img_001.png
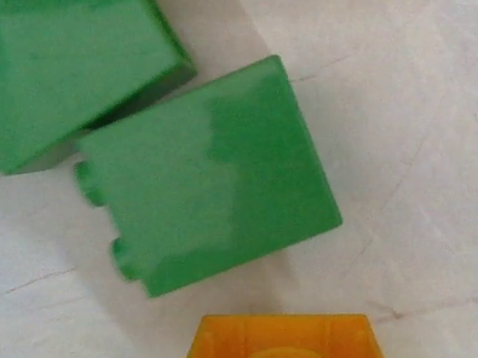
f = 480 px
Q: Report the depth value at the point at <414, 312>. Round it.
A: Approx. 10 cm
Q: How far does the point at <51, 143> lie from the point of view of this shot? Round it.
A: Approx. 9 cm
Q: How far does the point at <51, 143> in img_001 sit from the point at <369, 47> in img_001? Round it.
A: Approx. 6 cm
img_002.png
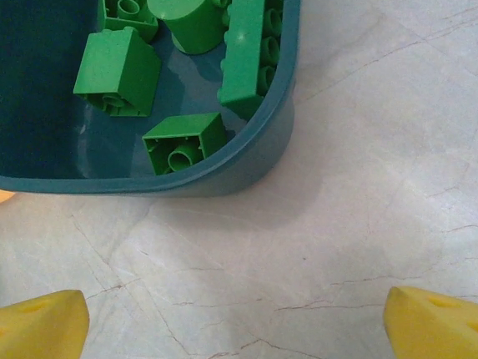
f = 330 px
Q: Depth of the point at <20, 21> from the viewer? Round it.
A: Approx. 18 cm
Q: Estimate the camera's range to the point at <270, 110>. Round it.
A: Approx. 10 cm
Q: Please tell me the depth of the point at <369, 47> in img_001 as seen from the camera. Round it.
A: Approx. 9 cm
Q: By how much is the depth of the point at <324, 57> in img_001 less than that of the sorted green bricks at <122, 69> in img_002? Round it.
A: 8 cm
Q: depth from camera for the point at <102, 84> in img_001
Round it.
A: Approx. 8 cm
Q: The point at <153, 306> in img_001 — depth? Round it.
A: Approx. 10 cm
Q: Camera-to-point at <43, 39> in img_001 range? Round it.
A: Approx. 8 cm
